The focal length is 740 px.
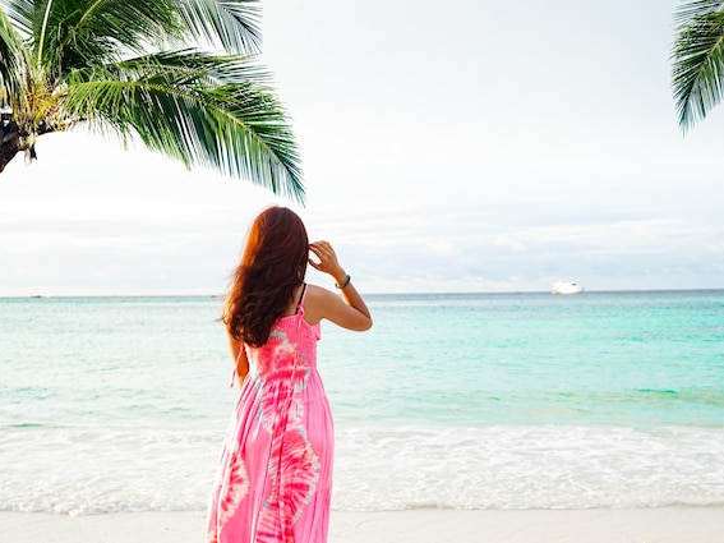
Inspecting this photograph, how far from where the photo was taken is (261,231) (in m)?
2.48

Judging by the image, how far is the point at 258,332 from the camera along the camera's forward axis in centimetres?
255

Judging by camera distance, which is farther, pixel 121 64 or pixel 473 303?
pixel 473 303

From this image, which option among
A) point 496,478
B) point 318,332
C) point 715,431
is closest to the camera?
point 318,332

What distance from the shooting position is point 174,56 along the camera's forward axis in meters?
5.44

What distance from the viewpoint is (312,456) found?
259 centimetres

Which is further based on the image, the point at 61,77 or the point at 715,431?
the point at 715,431

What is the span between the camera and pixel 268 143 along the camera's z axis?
528 cm

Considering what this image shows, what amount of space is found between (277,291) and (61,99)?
2.94m

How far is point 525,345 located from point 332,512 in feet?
59.4

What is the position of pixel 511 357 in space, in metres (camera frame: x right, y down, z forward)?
(3.97, 2.27, 19.58)

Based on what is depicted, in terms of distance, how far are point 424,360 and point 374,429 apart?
949 centimetres

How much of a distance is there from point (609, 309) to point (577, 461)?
143 ft

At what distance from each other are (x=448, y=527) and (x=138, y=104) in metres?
3.60

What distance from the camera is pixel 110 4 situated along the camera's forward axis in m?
5.29

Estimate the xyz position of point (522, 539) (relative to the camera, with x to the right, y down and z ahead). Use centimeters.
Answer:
(107, 178, 490)

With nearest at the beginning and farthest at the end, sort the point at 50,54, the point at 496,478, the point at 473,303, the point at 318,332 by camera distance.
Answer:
1. the point at 318,332
2. the point at 50,54
3. the point at 496,478
4. the point at 473,303

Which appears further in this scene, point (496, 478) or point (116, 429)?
point (116, 429)

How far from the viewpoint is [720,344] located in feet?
74.7

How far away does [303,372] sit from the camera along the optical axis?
2.63m

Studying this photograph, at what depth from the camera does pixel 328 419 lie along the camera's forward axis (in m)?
2.67

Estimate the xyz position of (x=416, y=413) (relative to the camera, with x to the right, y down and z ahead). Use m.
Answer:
(0.81, 2.08, 10.85)

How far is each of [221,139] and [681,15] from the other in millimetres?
4879
